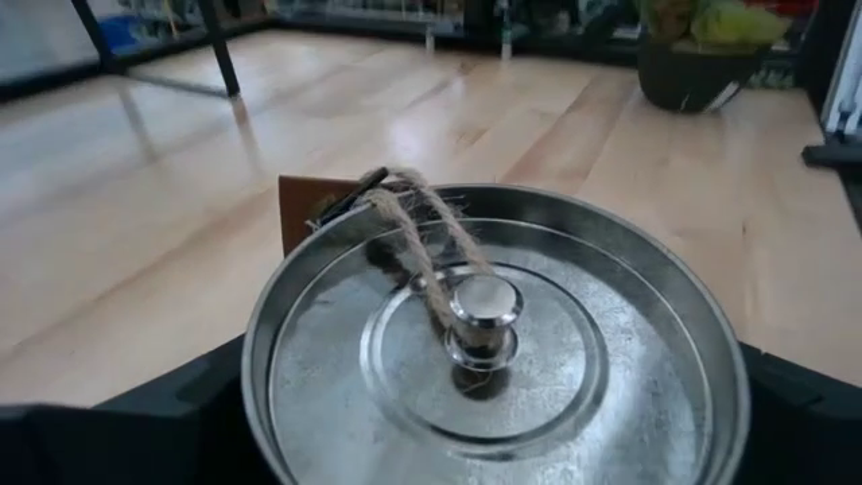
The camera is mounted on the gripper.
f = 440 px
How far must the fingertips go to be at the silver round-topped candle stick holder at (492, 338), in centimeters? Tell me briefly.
The silver round-topped candle stick holder at (492, 338) lies roughly 2.4cm from the fingertips.
